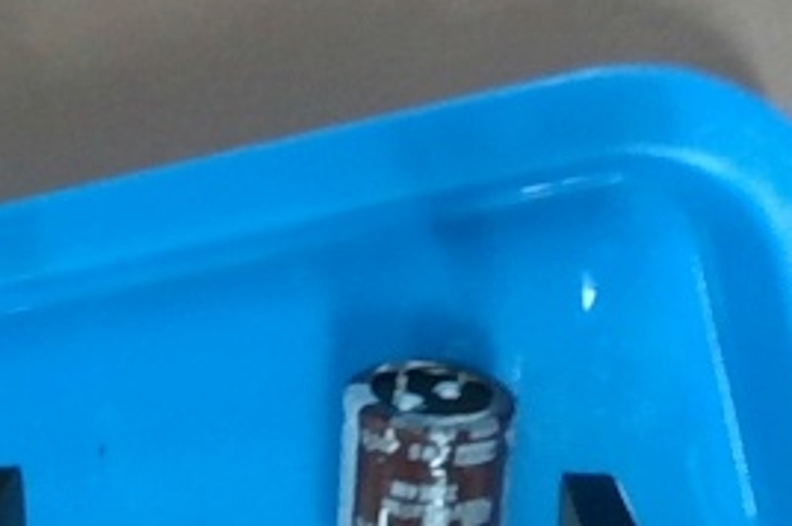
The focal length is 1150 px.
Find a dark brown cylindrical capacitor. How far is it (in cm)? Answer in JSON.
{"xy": [427, 421], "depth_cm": 18.9}
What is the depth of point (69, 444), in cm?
23.0
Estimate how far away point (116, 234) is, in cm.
18.9
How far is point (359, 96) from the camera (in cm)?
21.1
